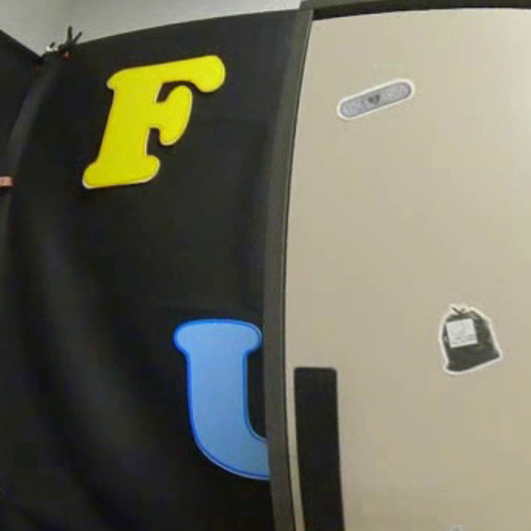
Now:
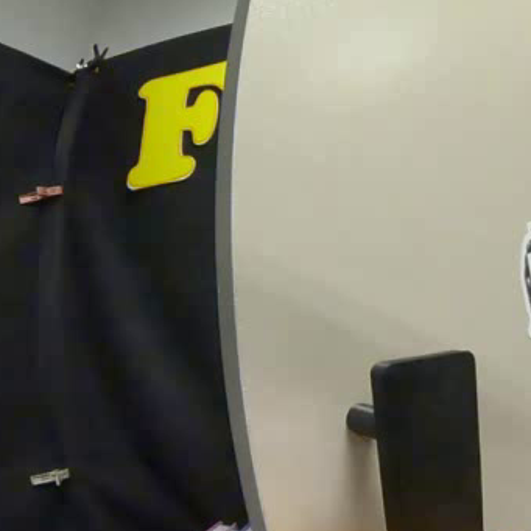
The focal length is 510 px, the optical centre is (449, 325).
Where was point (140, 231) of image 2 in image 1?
[91, 235]
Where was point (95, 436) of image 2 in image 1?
[29, 457]
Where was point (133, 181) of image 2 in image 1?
[89, 179]
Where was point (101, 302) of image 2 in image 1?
[44, 310]
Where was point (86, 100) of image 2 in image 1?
[50, 85]
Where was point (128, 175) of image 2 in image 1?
[85, 171]
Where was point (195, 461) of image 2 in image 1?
[139, 490]
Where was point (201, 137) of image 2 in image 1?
[170, 138]
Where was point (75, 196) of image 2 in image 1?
[25, 190]
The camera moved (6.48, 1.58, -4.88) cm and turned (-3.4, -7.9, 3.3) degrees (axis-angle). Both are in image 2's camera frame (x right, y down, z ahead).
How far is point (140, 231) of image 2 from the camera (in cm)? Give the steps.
Same point in image 1: (91, 235)
Lens distortion: too large to triangulate
Depth by eye ≈ 87.3 cm
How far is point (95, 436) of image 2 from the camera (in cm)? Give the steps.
Same point in image 1: (29, 457)
Lens distortion: too large to triangulate
Depth by eye ≈ 86.0 cm
